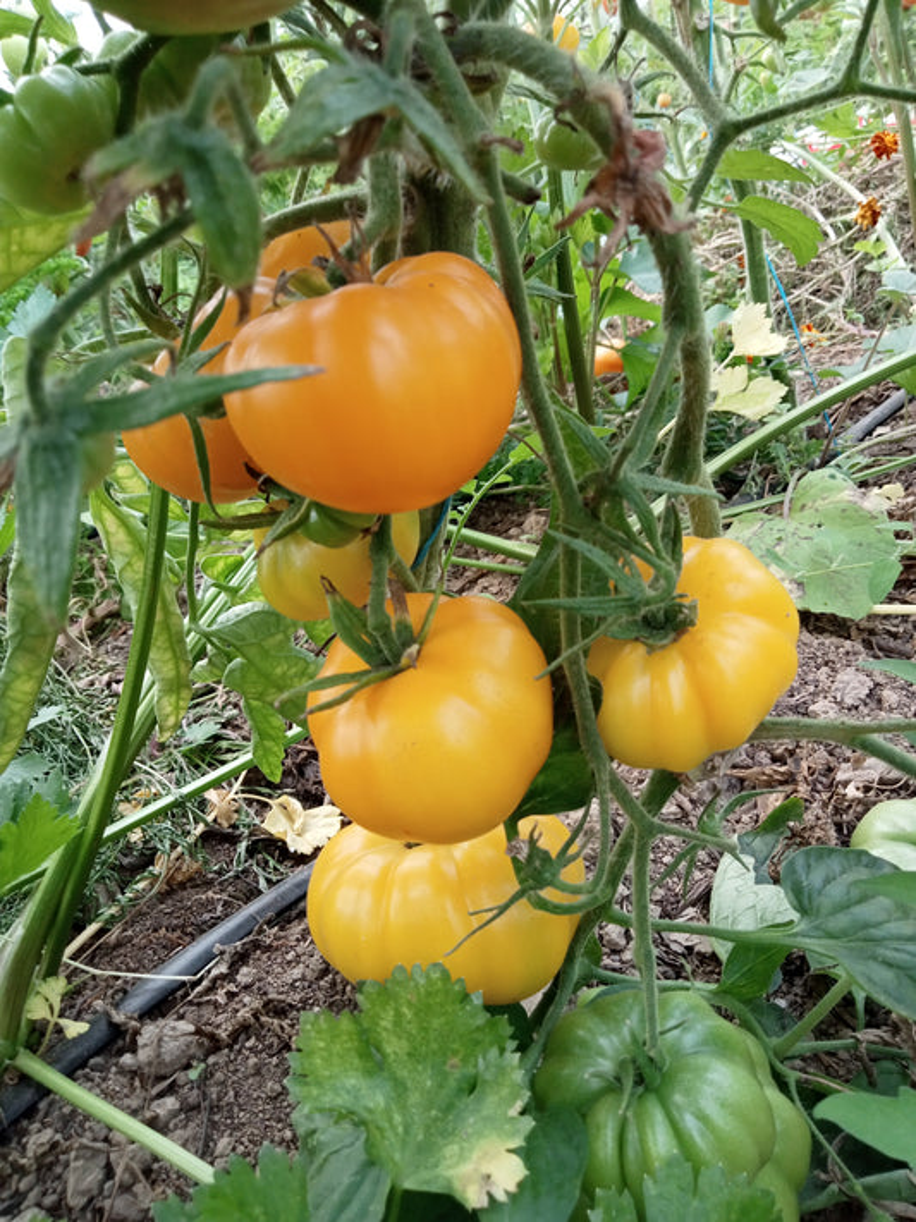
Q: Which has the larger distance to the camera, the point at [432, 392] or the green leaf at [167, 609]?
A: green leaf at [167, 609]
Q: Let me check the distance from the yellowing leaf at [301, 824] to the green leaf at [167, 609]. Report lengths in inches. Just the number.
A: 9.0
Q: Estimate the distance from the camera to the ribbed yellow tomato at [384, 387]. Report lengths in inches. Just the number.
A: 12.2
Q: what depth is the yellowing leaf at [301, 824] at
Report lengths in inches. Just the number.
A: 28.8
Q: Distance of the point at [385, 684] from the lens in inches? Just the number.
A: 15.0
